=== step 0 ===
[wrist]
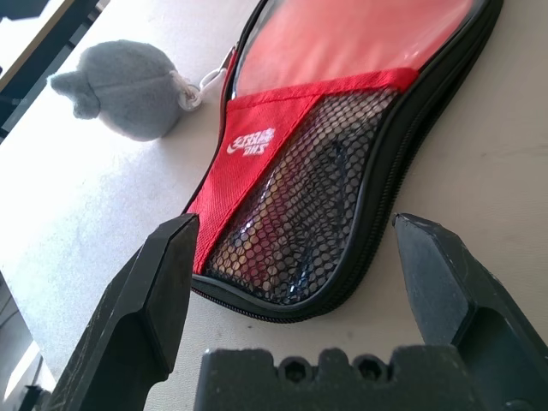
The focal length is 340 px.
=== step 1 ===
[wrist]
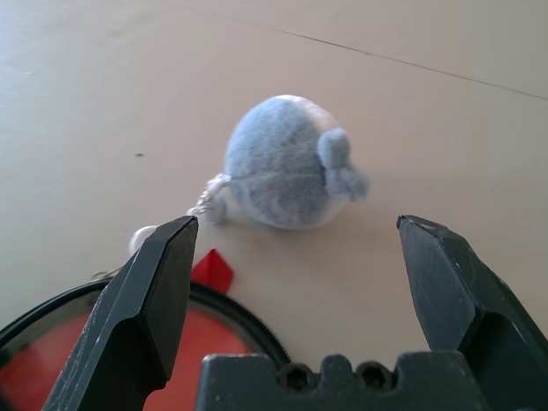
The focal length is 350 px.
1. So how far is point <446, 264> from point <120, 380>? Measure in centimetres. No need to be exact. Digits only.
8
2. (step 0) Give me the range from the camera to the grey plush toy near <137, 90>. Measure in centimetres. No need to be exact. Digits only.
27
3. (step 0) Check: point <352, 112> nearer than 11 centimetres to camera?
no
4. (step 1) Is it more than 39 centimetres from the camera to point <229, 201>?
no
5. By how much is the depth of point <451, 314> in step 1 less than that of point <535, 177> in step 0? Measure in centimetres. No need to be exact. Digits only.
5
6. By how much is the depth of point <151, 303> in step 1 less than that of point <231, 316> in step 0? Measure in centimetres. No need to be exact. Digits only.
11
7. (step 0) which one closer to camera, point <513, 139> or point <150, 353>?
point <150, 353>
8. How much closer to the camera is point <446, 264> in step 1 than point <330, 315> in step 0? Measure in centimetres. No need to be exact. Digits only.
7
